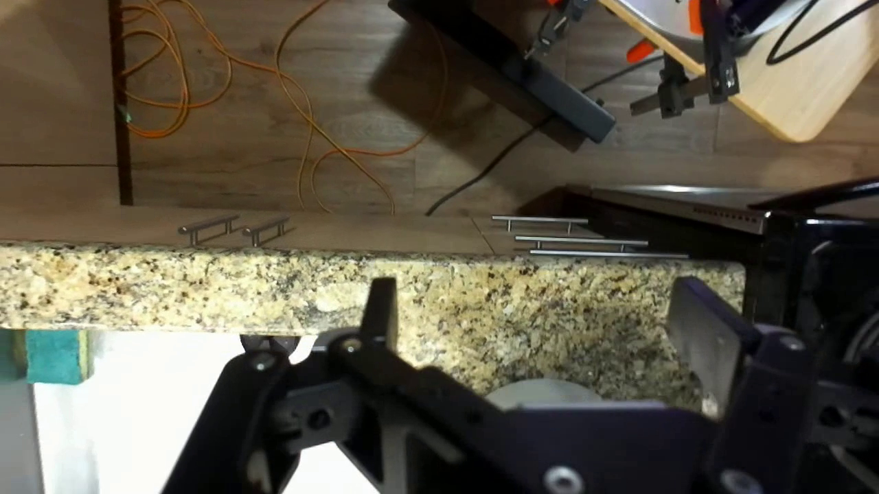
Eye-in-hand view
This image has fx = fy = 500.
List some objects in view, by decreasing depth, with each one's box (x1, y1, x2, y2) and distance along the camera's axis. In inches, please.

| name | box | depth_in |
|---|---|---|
| black metal beam | [389, 0, 615, 143] | 48.2 |
| wooden board | [0, 0, 117, 165] | 41.2 |
| wooden board | [600, 0, 879, 142] | 20.6 |
| black stove | [560, 178, 879, 493] | 19.8 |

